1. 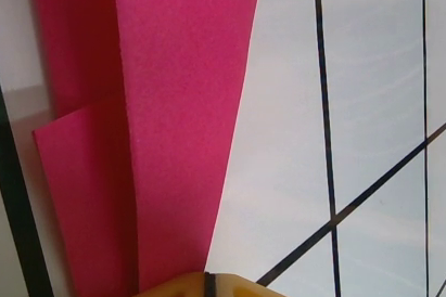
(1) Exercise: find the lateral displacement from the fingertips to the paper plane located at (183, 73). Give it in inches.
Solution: 0.2 in to the left.
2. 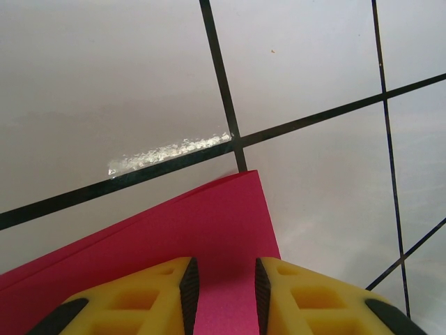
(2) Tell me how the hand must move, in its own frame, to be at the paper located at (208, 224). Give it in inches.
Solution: 0.2 in to the left; 0.5 in up; 0.3 in forward.
